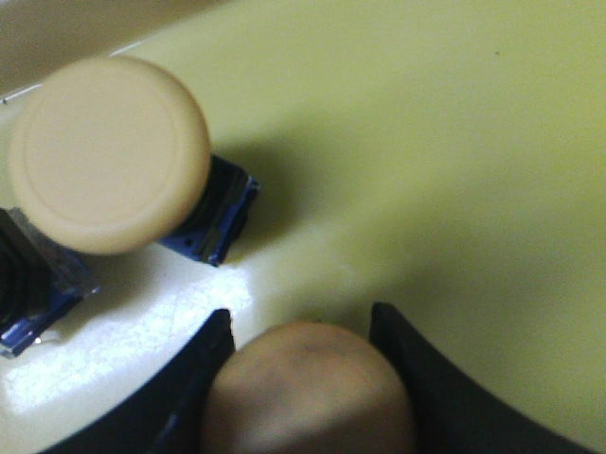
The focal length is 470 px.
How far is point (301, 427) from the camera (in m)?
0.077
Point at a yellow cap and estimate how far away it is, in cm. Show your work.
Location: (110, 151)
Opposite edges: (74, 63), (142, 244)
Apparent span = √((142 − 74)² + (244 − 63)²) = 193 px
True span ≈ 3.8 cm
Distance = focal length × true span ÷ apparent span = 470 × 3.8 ÷ 193 = 9.3 cm
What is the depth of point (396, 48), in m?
0.169
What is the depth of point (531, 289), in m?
0.155
